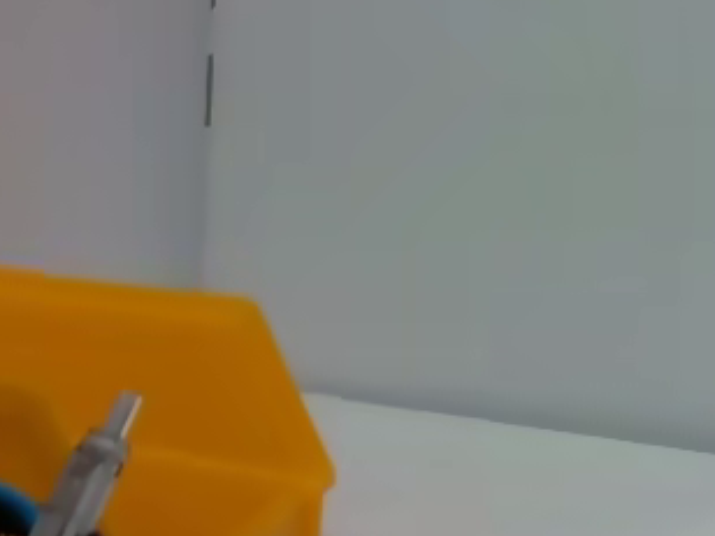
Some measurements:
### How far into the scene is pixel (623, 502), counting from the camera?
67.9 cm.

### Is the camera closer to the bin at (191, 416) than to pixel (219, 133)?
Yes.

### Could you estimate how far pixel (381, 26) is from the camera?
81.5 cm.

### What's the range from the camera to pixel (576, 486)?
70.1 cm.

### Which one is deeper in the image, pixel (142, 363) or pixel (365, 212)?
Pixel (365, 212).

